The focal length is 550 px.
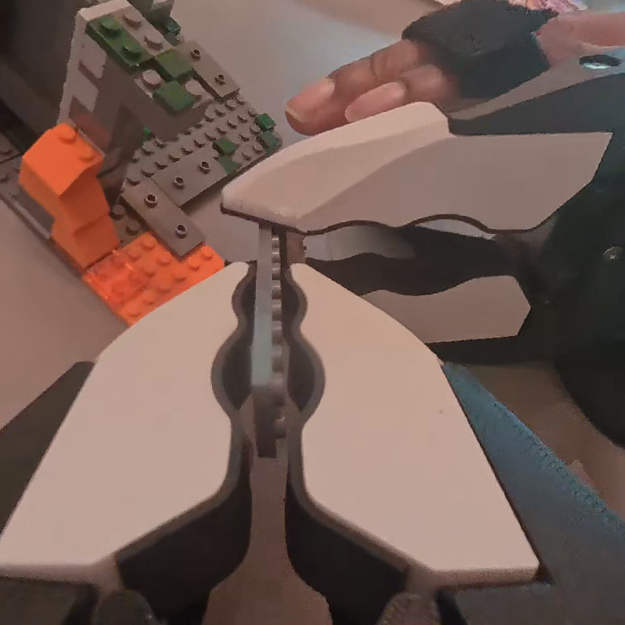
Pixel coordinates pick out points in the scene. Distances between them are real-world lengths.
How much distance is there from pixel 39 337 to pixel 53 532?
120 millimetres

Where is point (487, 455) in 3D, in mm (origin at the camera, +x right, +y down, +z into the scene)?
(24, 20, 80)

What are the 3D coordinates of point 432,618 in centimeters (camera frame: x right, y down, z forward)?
(1.2, 3.2, 5.9)

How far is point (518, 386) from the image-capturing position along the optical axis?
11.11 inches

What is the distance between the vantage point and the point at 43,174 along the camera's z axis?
0.531ft

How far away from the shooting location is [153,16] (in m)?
0.251

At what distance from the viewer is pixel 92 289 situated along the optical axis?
0.608ft

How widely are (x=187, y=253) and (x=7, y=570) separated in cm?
15.5

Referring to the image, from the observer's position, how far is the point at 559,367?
30.2 cm

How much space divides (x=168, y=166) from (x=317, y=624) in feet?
0.569

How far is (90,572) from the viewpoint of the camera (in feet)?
0.199

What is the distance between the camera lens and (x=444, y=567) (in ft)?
0.213

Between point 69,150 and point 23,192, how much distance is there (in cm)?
2.4

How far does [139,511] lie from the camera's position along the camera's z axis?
68 millimetres

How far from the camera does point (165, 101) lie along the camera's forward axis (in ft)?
0.458

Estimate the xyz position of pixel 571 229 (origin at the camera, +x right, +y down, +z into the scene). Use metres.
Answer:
(0.073, -0.024, 0.163)
